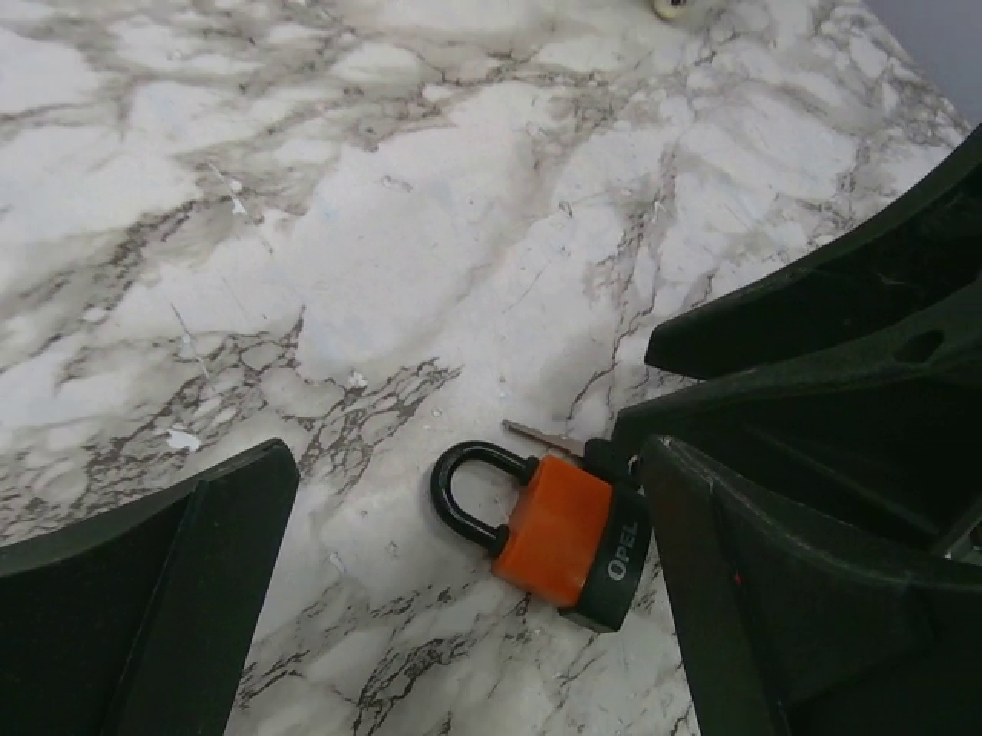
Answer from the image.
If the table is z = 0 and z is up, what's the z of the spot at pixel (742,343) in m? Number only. 0.064
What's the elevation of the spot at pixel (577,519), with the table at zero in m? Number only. 0.021
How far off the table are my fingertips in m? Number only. 0.053
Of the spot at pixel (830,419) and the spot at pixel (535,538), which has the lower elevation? spot at pixel (535,538)
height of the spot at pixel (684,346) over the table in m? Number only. 0.050
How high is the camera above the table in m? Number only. 0.188
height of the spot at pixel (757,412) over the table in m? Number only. 0.084
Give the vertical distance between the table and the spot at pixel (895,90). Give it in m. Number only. 0.000
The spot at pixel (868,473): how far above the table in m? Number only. 0.092
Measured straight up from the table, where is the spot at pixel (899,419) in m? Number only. 0.107
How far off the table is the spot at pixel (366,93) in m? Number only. 0.000
